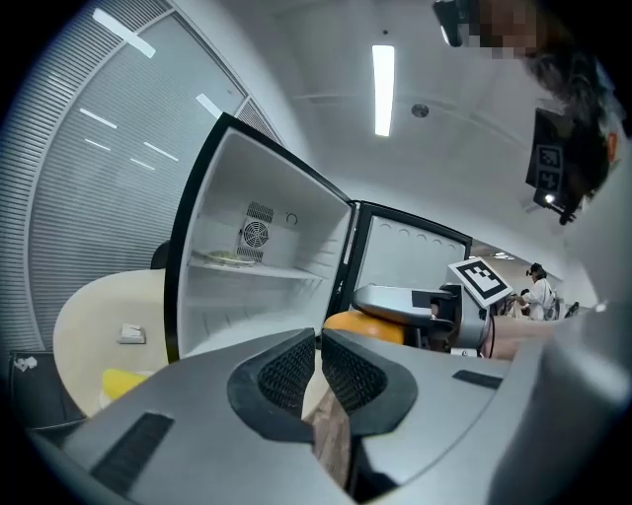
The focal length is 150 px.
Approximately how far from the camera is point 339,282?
428mm

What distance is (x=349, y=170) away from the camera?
2.673 meters

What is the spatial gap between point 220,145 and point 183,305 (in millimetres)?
262

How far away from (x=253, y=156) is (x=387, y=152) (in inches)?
124.43

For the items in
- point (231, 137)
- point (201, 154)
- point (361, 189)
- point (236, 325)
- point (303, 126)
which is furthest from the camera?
point (361, 189)

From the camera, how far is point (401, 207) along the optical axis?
7.987ft

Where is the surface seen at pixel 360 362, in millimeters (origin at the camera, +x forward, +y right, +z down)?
(66, 23, 57)

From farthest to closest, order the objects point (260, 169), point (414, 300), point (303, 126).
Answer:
point (303, 126)
point (260, 169)
point (414, 300)

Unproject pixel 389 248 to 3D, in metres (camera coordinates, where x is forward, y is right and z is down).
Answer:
(0.404, 0.209, -0.014)

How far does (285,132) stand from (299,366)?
2.443 metres

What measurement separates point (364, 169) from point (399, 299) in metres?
3.085

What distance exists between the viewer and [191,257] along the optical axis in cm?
23.2

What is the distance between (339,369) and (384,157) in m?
3.297

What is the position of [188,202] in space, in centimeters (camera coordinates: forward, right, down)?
(17.0, -18.6, -7.3)

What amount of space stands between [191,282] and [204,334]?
15.8 cm

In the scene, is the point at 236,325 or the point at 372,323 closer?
the point at 372,323

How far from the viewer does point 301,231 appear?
1.836 ft

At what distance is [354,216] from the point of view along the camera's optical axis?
0.431 metres

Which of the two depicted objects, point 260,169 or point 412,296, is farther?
point 260,169

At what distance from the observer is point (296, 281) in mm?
533

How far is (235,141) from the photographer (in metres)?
0.204

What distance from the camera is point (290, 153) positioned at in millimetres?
269

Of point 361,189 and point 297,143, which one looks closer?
point 297,143
